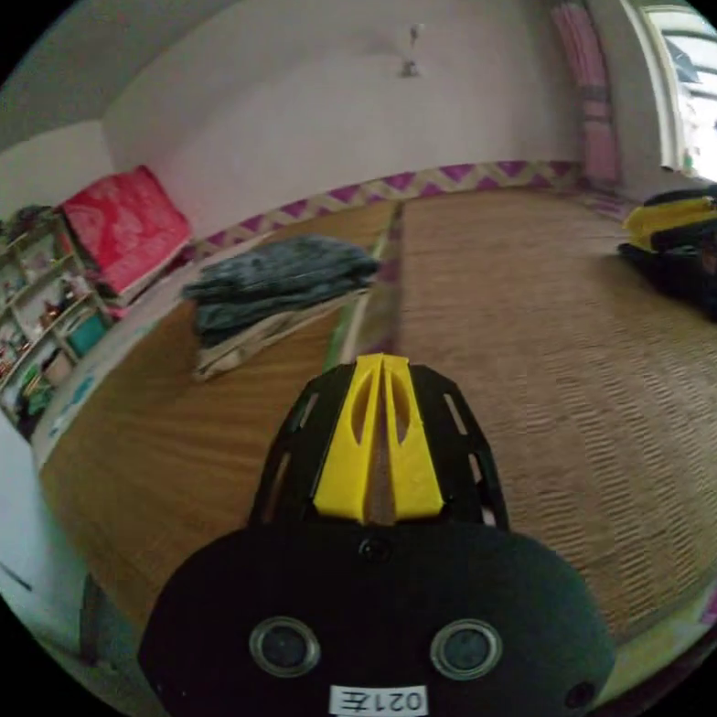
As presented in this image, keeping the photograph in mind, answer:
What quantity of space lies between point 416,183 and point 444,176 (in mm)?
242

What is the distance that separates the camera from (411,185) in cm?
181.0

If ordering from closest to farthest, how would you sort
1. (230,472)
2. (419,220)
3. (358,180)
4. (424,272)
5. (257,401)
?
(230,472), (257,401), (424,272), (419,220), (358,180)

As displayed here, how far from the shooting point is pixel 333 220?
1651mm

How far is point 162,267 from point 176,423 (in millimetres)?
2392

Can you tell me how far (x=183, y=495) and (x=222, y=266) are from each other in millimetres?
586

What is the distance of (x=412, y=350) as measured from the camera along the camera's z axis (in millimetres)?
461

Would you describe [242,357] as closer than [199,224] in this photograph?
Yes

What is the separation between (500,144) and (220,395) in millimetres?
2451

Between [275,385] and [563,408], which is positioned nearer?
[563,408]

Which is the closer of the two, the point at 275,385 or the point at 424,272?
the point at 275,385

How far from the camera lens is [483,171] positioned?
1619 mm

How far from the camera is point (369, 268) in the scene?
608mm

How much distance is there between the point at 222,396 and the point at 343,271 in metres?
0.390

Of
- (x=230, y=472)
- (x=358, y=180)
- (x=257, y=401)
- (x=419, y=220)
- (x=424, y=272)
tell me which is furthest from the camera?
(x=358, y=180)

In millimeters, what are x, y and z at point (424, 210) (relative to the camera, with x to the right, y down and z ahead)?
(372, -859, 1327)

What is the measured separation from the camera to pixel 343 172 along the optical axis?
5.942ft

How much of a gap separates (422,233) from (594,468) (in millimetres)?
1009

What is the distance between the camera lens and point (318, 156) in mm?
1742

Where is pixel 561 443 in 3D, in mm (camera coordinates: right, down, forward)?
(248, 107, 247)

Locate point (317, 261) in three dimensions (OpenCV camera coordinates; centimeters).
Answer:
(-10.3, -23.9, 61.1)

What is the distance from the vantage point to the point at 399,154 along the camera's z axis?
165.8cm

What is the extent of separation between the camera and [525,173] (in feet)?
5.019
